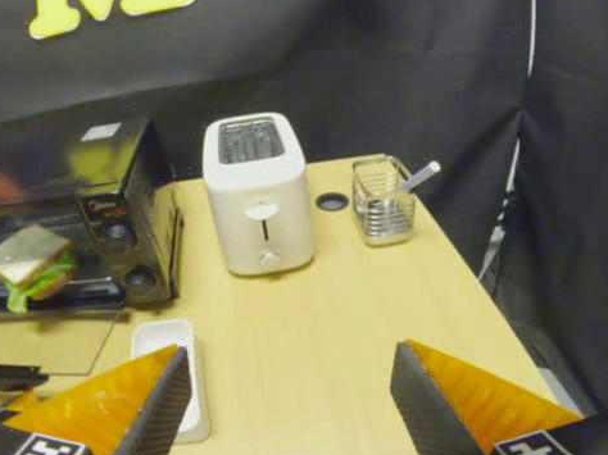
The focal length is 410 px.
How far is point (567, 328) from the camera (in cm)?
76.1
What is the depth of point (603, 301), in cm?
63.9
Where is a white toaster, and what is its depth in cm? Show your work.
Pixel: (254, 178)
Opposite edges: (209, 201), (307, 187)
Span in pixels = √((307 - 209)² + (201 - 187)²) = 99 px
Real span ≈ 11.6 cm
Distance from the camera = focal length · real span / span in pixels = 410 · 11.6 / 99 = 48.0 cm
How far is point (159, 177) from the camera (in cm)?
56.7
